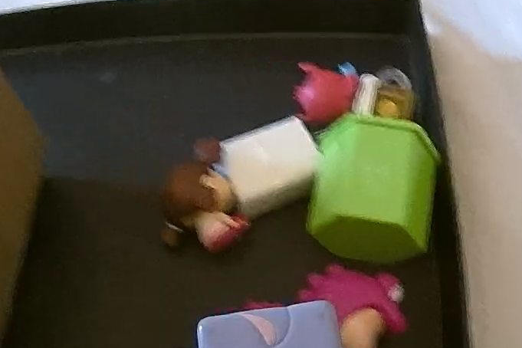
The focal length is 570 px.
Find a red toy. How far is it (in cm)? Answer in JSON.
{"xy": [327, 93], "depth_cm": 28.2}
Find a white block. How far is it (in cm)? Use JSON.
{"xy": [267, 163], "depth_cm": 26.7}
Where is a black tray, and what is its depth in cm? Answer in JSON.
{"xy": [123, 83], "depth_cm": 32.8}
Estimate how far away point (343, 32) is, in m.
0.34
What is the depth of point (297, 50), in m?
0.33
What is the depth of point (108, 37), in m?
0.34
